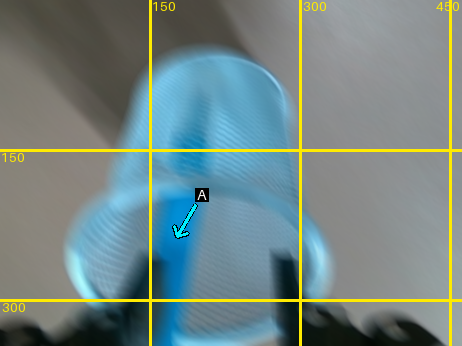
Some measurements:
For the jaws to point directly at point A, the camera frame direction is up.
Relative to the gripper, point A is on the left.
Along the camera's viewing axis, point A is 17 centimetres out.
